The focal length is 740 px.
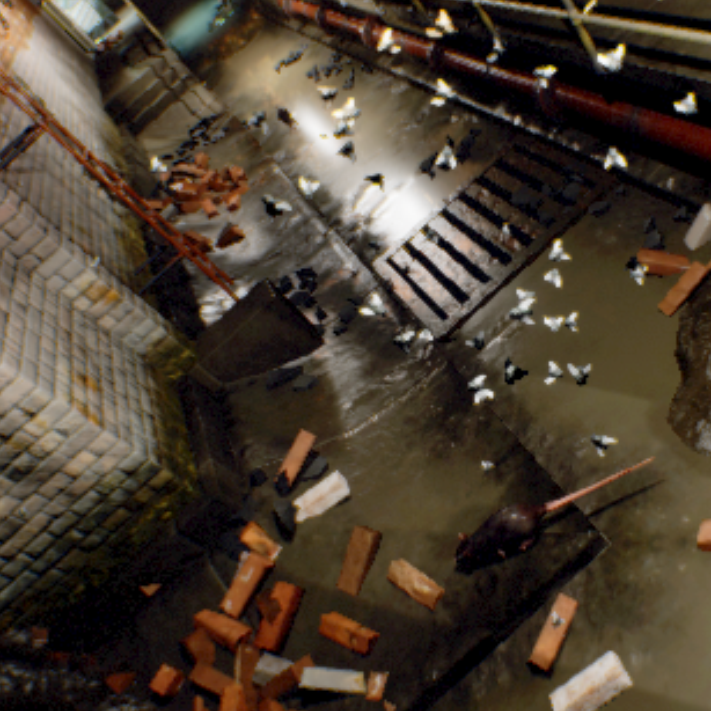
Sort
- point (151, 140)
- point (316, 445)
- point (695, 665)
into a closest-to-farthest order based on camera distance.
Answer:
point (695, 665)
point (316, 445)
point (151, 140)

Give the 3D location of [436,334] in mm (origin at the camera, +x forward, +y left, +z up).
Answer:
(4907, -562, 138)

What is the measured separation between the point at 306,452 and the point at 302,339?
4.40 feet

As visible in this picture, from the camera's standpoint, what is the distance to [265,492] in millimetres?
4281

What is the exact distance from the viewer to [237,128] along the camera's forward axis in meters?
10.6

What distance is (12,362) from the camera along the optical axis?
3.66m

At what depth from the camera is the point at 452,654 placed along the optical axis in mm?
3237

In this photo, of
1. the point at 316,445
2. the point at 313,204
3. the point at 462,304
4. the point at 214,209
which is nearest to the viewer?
the point at 316,445

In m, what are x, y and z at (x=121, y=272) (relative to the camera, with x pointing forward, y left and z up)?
(6.25, 1.78, 0.66)

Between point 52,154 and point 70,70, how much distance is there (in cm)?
620

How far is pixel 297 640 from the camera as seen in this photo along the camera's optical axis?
3805mm

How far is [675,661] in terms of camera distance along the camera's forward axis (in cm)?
269

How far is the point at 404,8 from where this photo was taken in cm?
653

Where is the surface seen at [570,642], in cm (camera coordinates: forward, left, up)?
(303, -92, -122)

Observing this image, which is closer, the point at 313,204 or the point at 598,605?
the point at 598,605

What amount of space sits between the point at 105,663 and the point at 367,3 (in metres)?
6.20

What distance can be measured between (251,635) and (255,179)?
5.95m

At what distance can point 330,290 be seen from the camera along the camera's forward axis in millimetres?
6001

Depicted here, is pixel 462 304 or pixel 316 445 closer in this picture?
pixel 316 445

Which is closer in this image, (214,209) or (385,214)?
(385,214)

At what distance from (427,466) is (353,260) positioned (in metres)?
2.54

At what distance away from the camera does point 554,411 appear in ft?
12.7

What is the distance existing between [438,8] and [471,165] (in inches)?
49.7
